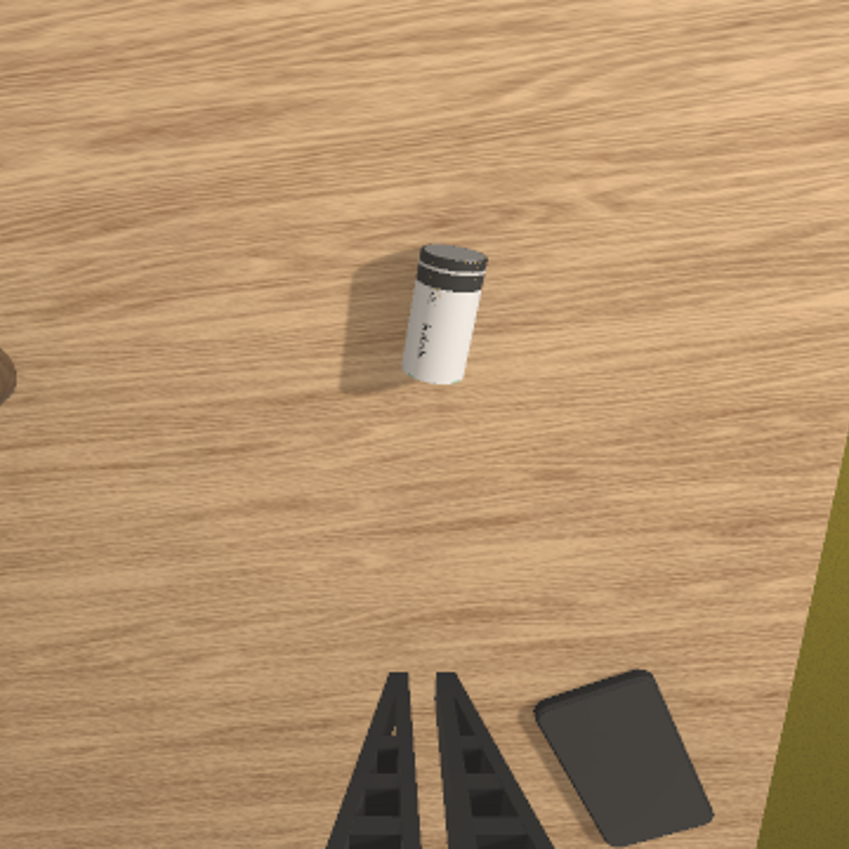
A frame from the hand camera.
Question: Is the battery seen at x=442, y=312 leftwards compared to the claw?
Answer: No

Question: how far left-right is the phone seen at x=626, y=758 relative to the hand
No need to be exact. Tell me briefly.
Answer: Around 142 mm to the right.

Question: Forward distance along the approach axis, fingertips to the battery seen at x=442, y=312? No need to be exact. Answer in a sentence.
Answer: It's 157 mm.

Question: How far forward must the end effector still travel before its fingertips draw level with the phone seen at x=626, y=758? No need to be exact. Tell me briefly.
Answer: About 173 mm.

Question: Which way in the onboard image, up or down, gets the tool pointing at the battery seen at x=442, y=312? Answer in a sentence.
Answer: Head up to aim at the battery seen at x=442, y=312.

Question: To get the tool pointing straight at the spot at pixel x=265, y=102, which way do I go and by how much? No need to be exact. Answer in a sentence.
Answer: Shift 48 mm to the left and 93 mm up.

